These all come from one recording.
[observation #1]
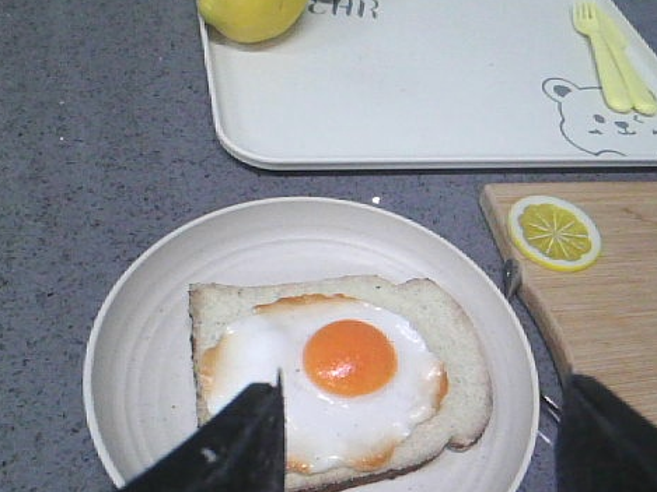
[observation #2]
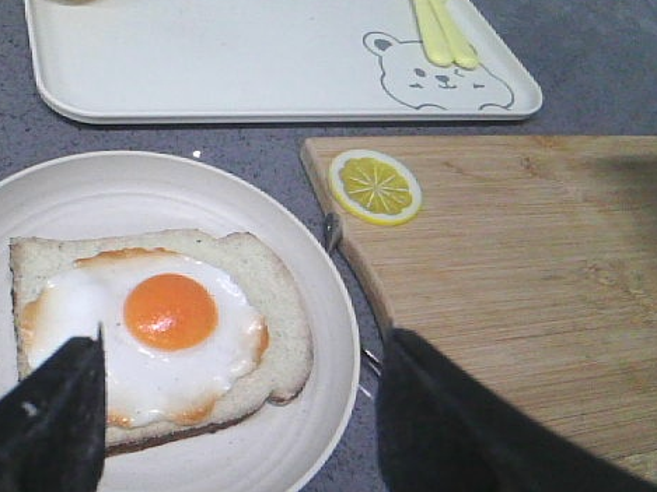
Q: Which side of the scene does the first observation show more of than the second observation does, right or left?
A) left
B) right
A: A)
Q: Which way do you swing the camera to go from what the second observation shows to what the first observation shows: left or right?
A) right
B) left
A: B)
